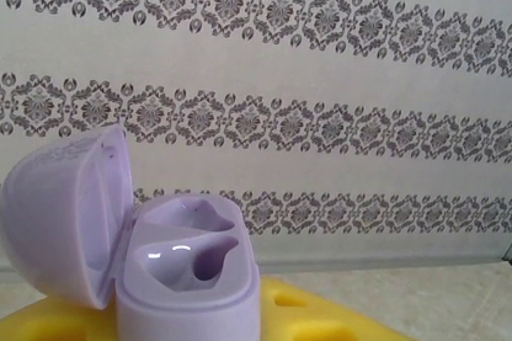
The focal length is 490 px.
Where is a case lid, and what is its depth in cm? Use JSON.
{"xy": [65, 198], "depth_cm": 6.3}
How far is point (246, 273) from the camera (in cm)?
6.7
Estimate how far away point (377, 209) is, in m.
0.709
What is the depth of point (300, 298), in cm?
7.7
